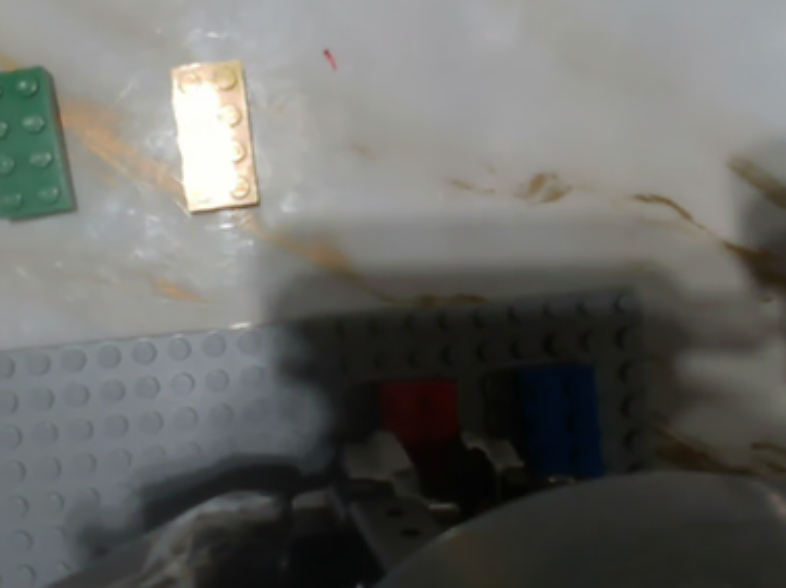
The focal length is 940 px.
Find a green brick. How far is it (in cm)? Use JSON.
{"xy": [13, 92], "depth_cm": 20.9}
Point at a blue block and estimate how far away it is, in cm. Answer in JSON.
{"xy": [555, 388], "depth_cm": 20.9}
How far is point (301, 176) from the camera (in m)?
0.220
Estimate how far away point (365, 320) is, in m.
0.219
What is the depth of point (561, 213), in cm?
22.1
